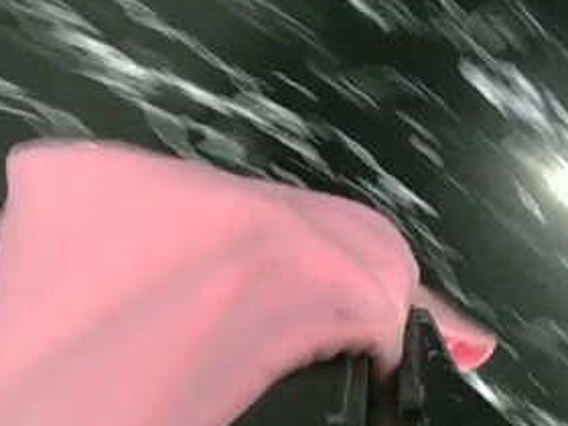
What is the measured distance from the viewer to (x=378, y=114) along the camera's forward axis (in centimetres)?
50.1

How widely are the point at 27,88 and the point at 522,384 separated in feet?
1.24

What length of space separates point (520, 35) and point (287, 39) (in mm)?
149

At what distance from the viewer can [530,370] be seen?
18.66 inches

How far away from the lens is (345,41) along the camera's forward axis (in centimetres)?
50.8

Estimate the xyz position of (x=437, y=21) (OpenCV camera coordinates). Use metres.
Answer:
(0.098, -0.122, 0.495)

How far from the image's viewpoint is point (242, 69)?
52.3 centimetres

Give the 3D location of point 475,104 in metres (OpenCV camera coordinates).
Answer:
(0.121, -0.068, 0.487)

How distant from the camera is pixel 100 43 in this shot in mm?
547

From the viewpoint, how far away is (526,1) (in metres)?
0.48

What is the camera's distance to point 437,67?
1.620 feet

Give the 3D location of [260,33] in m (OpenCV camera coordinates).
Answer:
(-0.014, -0.117, 0.521)

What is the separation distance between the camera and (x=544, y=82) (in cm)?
47.7

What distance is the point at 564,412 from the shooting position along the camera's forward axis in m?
0.47

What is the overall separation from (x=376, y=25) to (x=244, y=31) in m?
0.09

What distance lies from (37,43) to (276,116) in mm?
173
